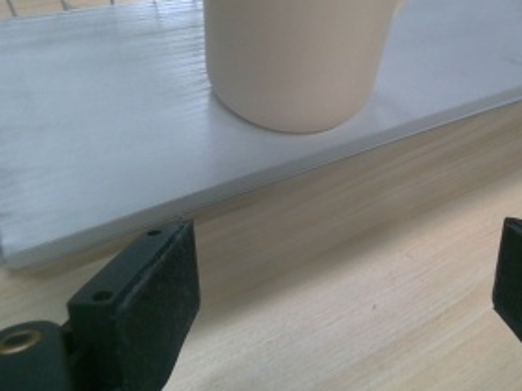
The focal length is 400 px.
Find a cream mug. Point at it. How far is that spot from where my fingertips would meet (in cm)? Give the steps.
Where the fingertips would meet: at (340, 242), depth ≈ 11.4 cm
Cream mug: at (294, 45), depth ≈ 15.2 cm
Ahead = object depth − fingertip depth = 15.2 − 11.4 = 3.8 cm
Right of the fingertips ≈ -1.4 cm
Down from the fingertips ≈ -7.2 cm
Distance = √(ahead² + right² + down²) = √(3.8² + (-1.4)² + (-7.2)²) = 8.3 cm
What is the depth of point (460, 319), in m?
0.166
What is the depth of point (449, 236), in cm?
19.1
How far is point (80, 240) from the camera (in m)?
0.150
